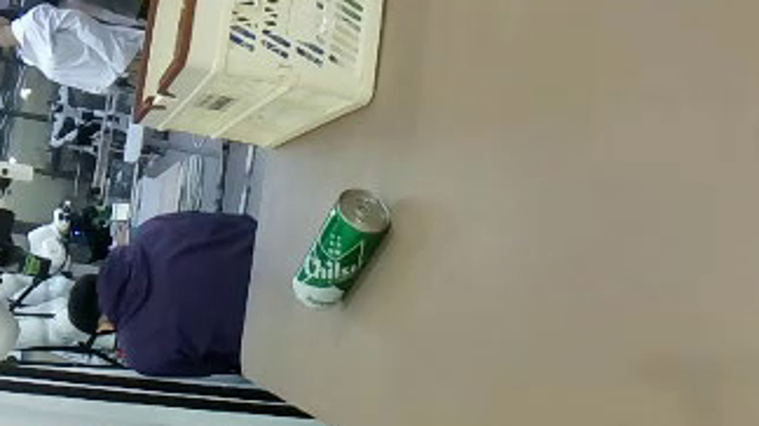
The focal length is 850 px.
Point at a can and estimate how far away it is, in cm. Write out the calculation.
Location: (338, 246)
Endpoints: (319, 237), (368, 265)
Span in pixels = sqrt((368 - 319)**2 + (265 - 237)**2) = 56 px
Actual span ~ 5.4 cm
Depth = focal length * actual span / span in pixels = 850 * 5.4 / 56 = 82.0 cm
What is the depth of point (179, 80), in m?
0.839
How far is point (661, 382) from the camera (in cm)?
39.9
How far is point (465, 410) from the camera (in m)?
0.591
